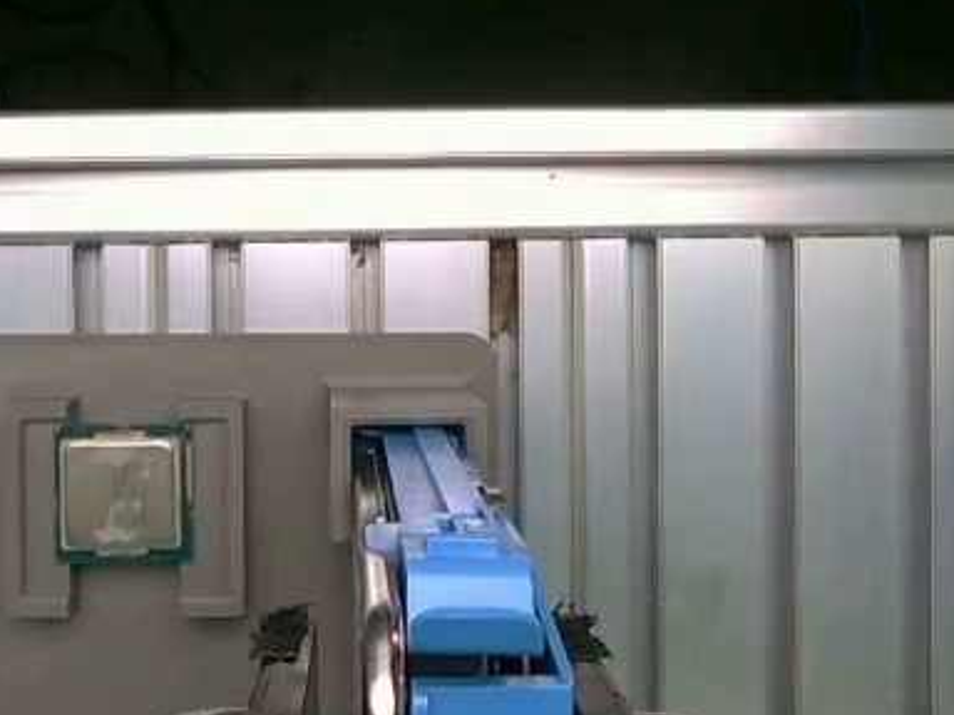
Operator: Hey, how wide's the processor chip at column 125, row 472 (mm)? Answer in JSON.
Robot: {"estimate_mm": 35}
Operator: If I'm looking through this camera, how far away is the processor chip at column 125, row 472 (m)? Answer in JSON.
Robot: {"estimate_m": 0.262}
